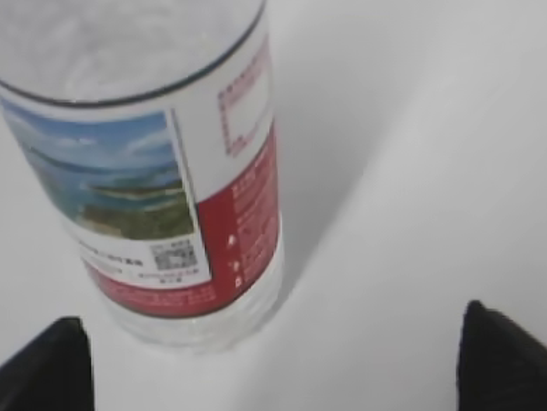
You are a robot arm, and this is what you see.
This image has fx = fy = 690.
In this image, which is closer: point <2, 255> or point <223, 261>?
point <223, 261>

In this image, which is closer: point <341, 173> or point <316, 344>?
point <316, 344>

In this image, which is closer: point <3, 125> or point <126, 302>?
point <126, 302>

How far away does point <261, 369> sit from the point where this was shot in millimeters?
230mm

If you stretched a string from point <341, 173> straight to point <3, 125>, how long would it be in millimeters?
146mm

